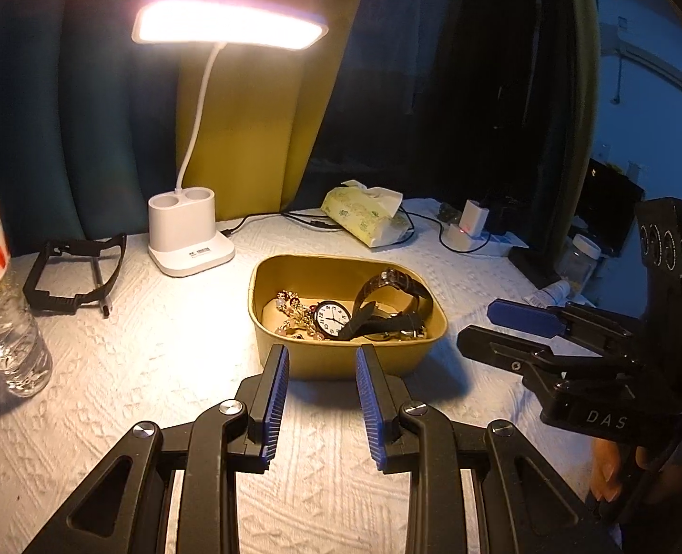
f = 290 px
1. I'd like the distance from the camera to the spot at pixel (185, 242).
326 mm
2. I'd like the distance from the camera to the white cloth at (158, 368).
197 mm
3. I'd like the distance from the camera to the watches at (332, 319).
270 mm
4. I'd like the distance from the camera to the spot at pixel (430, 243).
504 mm
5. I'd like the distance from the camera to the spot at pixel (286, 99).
348 mm
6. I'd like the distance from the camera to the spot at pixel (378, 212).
426 mm
